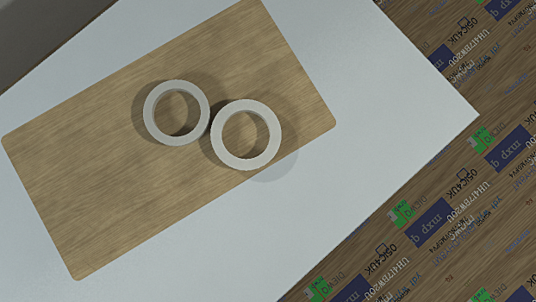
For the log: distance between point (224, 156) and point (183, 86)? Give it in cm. 12.6
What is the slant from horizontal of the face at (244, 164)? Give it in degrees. 0
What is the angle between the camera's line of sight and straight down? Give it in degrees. 5
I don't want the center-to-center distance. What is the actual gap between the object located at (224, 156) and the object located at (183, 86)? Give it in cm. 0.7
